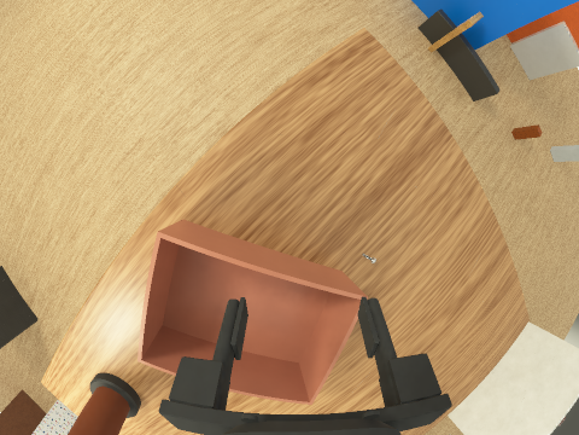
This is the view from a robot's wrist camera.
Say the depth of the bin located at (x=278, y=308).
28.8 centimeters
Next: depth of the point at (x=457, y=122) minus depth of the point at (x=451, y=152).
90.8 centimeters
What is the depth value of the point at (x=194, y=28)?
97.1 centimeters
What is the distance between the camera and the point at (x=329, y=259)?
29.2 centimeters
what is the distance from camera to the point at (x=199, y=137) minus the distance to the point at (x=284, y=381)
79.8 centimeters
